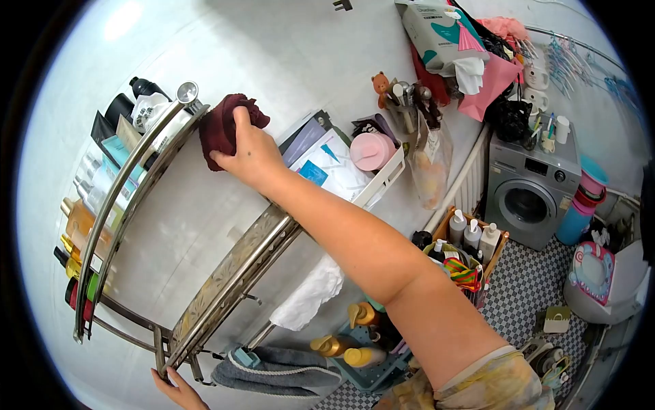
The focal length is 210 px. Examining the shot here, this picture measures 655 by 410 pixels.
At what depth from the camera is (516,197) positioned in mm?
942

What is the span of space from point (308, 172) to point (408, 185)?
39.2cm

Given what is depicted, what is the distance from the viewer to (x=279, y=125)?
0.365 metres

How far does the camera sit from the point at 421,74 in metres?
0.504

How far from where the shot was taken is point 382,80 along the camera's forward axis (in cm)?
46.4

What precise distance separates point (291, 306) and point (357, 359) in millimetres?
276

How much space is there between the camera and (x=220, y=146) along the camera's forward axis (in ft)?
0.708

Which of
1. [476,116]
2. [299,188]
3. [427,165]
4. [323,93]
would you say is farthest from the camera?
[476,116]

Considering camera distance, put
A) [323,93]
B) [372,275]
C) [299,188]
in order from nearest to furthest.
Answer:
[372,275] → [299,188] → [323,93]

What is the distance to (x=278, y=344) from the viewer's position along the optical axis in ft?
1.912

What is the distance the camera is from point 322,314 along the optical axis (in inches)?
25.96

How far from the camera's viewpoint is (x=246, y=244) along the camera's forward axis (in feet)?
1.167

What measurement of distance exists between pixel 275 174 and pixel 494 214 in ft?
5.041

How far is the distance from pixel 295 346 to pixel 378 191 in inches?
23.55

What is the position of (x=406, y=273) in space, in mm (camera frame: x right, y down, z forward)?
(68, 60, 195)

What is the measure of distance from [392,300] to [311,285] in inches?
7.47

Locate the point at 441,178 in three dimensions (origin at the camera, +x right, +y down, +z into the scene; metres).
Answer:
(0.302, -0.101, 0.558)

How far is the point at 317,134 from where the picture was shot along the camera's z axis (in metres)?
0.402

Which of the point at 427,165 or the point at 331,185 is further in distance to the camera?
the point at 427,165

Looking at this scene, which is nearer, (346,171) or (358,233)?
(358,233)

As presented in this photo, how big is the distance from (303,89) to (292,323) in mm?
461

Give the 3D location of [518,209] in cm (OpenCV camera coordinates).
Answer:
(115.2, -2.6, 97.7)
